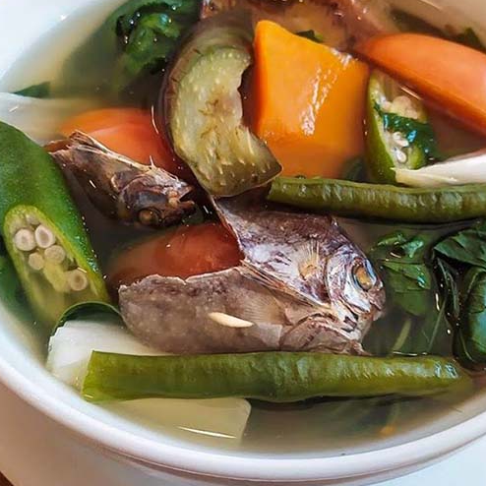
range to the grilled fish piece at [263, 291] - 27.7 cm.
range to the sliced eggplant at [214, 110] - 31.1 cm.
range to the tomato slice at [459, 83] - 32.4 cm.
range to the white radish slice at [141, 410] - 27.3 cm.
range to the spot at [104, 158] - 29.8 cm.
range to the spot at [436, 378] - 27.2 cm.
